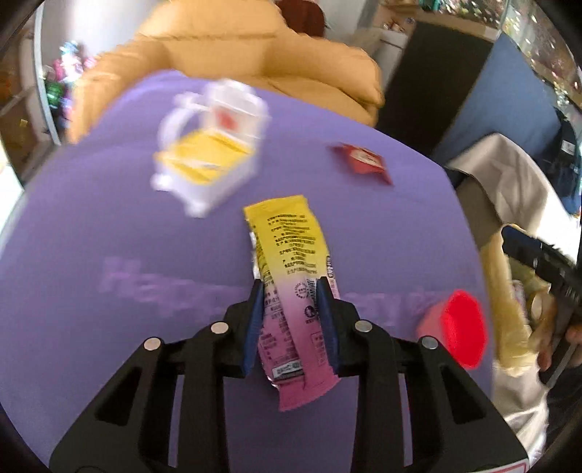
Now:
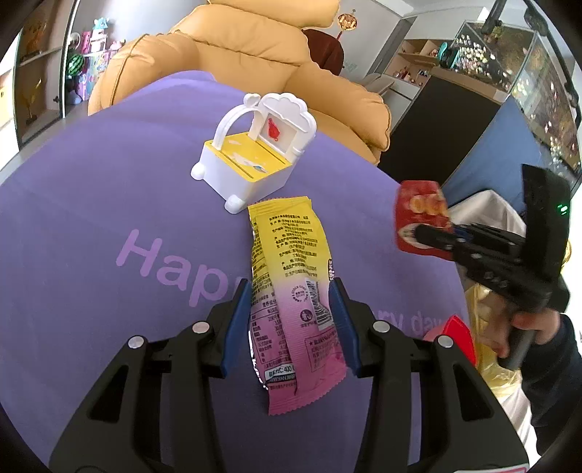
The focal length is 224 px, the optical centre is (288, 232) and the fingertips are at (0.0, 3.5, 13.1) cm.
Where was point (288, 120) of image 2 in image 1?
[236, 108]
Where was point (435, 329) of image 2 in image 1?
[438, 305]
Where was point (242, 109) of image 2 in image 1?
[185, 111]
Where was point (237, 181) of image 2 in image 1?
[193, 187]
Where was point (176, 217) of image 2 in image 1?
[148, 235]
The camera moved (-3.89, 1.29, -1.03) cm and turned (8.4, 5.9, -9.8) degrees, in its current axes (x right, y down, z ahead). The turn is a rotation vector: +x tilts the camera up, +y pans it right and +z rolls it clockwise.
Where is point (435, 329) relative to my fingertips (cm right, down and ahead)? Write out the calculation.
Same point in image 1: (438, 305)
Lens distortion: too large to triangulate
Depth ~ 16.0 cm
Right of the camera ~ 13.6 cm
Down from the camera ~ 9.0 cm
Offset = (right, down, depth) - fingertips = (13.6, 9.0, 16.0) - (0.0, 3.5, 13.1) = (13.6, 5.5, 2.9) cm
Between the fingers? no
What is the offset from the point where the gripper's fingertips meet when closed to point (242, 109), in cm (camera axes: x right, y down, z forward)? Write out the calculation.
Same point in image 1: (185, 111)
Lens distortion: too large to triangulate
Depth ~ 14.1 cm
Right of the camera ~ -3.3 cm
Down from the camera ~ -8.8 cm
Offset = (right, down, depth) - fingertips = (-3.3, -8.8, 14.1) - (0.0, 3.5, 13.1) = (-3.3, -12.3, 1.0) cm
Between the fingers? no
